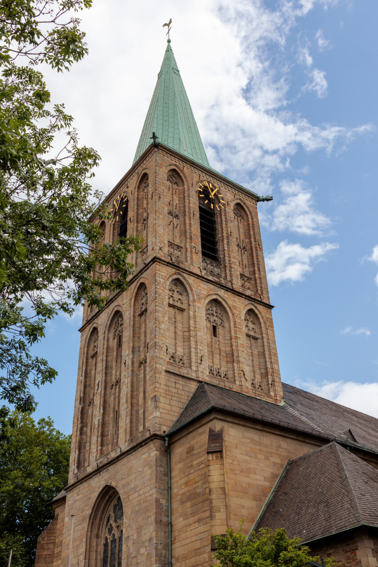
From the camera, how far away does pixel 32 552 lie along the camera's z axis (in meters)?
31.6

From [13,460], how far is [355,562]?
2485 centimetres

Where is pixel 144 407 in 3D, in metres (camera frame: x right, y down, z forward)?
(-1.66, 4.61, 20.58)

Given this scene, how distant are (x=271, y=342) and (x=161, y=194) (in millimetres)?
8650

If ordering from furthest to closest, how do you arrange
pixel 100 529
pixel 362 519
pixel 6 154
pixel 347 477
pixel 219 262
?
pixel 219 262 > pixel 100 529 > pixel 347 477 > pixel 362 519 > pixel 6 154

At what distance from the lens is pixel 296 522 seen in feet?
49.9

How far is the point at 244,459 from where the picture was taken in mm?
17578

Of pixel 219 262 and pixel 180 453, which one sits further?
pixel 219 262

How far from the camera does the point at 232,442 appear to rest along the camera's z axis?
1759cm

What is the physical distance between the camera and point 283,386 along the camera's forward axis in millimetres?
28484

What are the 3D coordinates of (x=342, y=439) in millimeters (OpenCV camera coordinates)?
(5755, 5864, 20797)

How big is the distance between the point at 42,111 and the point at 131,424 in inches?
467

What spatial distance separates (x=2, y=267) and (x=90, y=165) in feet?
18.9

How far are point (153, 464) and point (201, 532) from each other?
3028mm

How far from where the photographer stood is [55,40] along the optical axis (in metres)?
12.2

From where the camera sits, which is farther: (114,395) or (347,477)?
(114,395)

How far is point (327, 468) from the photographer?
16.8 m

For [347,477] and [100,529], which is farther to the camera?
[100,529]

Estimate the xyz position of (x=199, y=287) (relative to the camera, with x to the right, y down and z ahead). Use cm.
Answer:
(46, 19, 2422)

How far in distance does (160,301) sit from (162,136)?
475 inches

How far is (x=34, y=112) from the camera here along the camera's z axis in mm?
13531

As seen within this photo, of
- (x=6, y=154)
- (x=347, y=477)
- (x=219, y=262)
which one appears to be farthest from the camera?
(x=219, y=262)

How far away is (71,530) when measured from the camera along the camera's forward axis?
21.5 metres
